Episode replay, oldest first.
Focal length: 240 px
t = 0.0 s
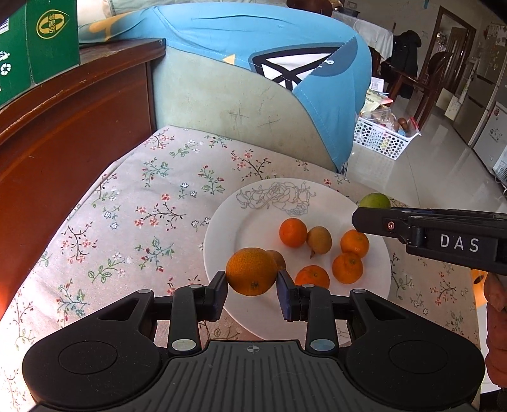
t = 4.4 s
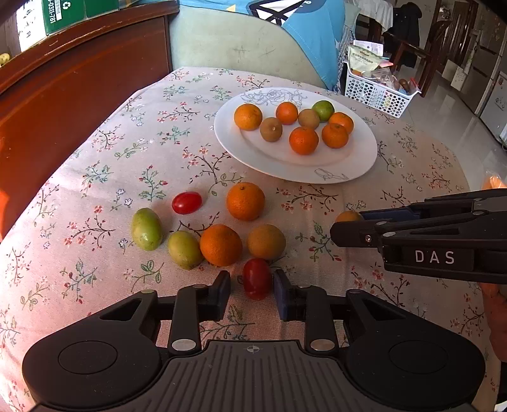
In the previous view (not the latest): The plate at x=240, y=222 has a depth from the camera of 0.255 m.
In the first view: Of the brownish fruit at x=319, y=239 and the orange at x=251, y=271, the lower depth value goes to the orange.
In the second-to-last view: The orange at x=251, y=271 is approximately 0.031 m in width.
